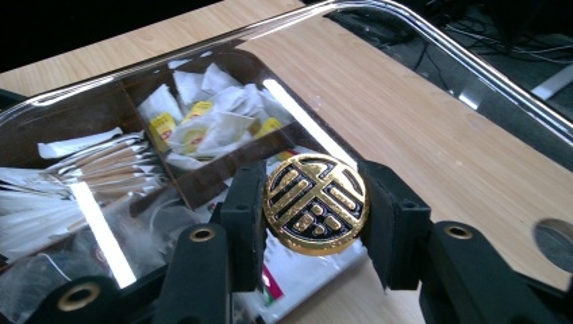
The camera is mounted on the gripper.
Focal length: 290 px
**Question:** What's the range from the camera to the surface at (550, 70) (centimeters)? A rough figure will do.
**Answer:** 144 cm

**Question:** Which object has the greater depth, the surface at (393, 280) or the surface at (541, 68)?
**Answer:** The surface at (541, 68)

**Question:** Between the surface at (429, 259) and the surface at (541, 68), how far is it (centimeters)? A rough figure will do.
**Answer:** 191 cm

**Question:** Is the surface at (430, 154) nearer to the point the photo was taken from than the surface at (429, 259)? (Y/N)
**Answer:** N

